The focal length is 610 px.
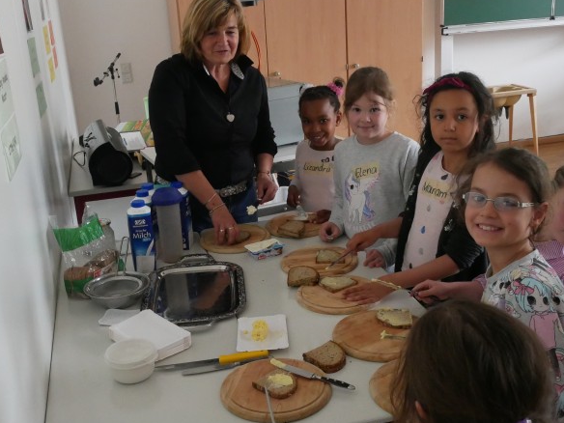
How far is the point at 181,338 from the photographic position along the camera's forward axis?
1370mm

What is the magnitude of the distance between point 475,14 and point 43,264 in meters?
4.93

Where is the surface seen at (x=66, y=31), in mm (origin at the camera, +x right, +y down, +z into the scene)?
(-1645, -1372, 4632)

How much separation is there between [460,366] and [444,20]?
5.12m

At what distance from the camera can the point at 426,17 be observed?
556 cm

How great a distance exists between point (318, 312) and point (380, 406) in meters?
0.39

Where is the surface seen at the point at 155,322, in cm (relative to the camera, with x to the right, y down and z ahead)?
(-30, 26, 144)

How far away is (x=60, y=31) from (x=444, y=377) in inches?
159

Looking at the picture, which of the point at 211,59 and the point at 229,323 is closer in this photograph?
the point at 229,323

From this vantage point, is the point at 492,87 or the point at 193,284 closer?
the point at 193,284

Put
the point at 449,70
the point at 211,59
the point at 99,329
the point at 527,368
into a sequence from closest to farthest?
1. the point at 527,368
2. the point at 99,329
3. the point at 211,59
4. the point at 449,70

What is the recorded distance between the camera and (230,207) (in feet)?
7.25

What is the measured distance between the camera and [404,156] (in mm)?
1989

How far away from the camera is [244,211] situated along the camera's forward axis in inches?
88.5

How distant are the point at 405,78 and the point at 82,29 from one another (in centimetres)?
254

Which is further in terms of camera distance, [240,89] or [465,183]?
[240,89]

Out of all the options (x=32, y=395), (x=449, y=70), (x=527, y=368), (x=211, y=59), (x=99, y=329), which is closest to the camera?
(x=527, y=368)

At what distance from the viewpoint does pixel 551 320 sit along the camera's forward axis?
48.9 inches

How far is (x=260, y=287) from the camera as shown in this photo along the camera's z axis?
5.49ft

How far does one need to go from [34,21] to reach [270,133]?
1.01m

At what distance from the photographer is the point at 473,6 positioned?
547 cm

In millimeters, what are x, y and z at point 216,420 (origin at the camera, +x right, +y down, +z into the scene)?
(-122, 391, 1138)

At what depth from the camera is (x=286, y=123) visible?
3.26 m
